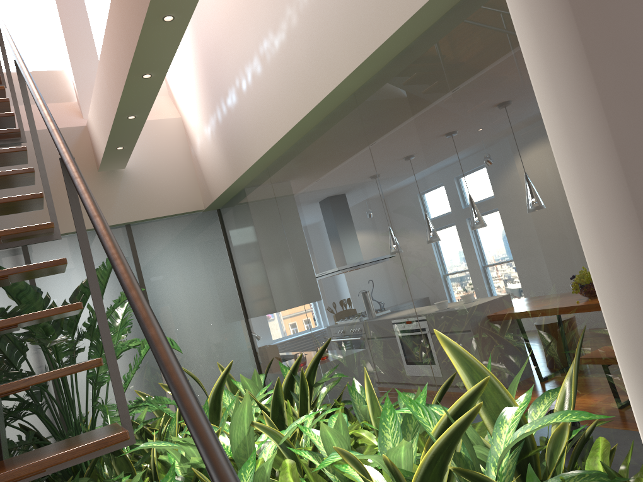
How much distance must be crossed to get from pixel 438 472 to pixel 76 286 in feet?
11.7

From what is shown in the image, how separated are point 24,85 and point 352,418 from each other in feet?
7.26

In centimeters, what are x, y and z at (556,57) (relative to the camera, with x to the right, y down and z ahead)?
(29, -23, 70)

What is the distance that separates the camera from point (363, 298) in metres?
3.06

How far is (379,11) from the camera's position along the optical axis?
2245 millimetres

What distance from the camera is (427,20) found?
2.16m

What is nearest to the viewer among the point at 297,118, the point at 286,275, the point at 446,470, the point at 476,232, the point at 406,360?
the point at 446,470

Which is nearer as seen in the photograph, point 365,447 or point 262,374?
point 365,447

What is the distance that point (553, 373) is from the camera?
2.03 m

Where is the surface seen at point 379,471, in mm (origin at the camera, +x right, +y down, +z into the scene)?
(216, 855, 2072)

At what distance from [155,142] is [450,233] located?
3.08m

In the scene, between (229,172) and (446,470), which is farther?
(229,172)

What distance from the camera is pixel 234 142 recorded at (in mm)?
3845

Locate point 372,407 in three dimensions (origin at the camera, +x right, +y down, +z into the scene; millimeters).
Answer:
(217, 704, 2365)

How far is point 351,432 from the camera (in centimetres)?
251

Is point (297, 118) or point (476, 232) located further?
point (297, 118)

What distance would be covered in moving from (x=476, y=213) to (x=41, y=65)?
204 inches

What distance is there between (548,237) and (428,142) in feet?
2.22

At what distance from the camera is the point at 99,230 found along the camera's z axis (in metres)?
1.03

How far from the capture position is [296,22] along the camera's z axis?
2822 mm

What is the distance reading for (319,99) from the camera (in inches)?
109

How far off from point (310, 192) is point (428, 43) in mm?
1310

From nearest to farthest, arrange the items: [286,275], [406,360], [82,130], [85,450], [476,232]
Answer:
[85,450] < [476,232] < [406,360] < [286,275] < [82,130]
